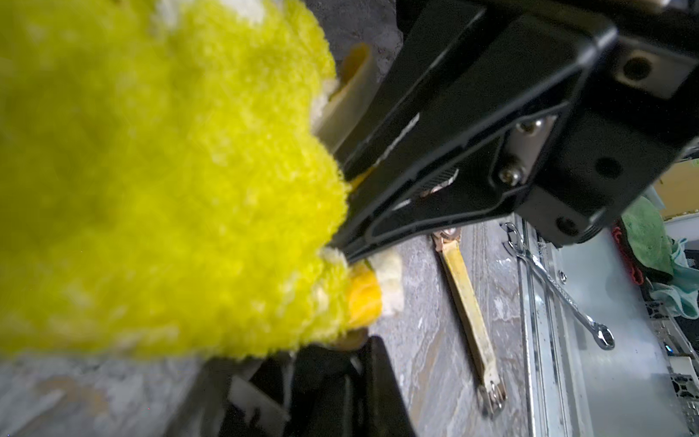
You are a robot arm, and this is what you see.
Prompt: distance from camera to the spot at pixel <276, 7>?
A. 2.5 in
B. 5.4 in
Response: A. 2.5 in

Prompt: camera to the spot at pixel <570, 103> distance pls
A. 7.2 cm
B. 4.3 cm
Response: A. 7.2 cm

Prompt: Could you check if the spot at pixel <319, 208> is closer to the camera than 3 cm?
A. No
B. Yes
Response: A. No

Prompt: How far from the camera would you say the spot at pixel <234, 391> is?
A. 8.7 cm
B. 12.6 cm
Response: A. 8.7 cm

